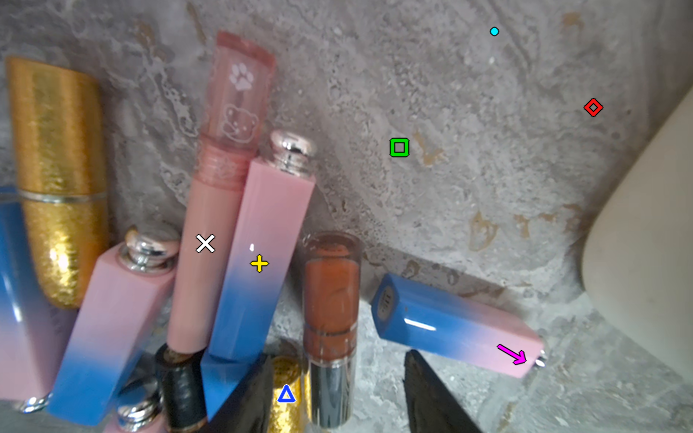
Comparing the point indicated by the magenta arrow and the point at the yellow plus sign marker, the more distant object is the point indicated by the magenta arrow.
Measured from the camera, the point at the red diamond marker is 9.8 centimeters away.
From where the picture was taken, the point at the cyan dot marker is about 8.7 centimeters away.
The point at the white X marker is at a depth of 7.8 centimeters.
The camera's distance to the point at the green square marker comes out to 9.4 centimeters.
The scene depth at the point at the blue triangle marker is 10.1 centimeters.
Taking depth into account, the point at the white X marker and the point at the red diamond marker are 14.8 centimeters apart.
